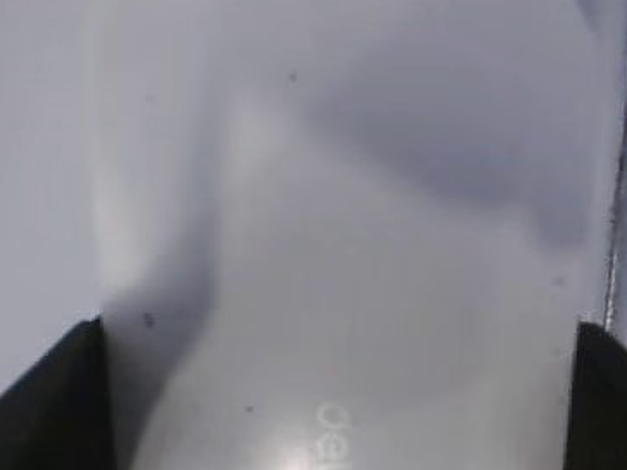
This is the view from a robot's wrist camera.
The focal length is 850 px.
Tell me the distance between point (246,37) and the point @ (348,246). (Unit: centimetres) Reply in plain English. In the real scene, point (246,37) and the point @ (348,246) are separated by 2.8 centimetres, point to point.
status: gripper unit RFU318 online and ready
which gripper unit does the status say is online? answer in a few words RFU318
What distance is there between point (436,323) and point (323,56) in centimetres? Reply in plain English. Measured in 3D, the distance from point (436,323) to point (323,56) is 3.6 centimetres.
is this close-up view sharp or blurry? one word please blurry
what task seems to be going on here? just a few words maybe gripping a pale object
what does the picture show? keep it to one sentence a blurry close-up of a pale, whitish surface with a few dark specks and faint lettering, with dark gripper fingers at the lower left and right edges.
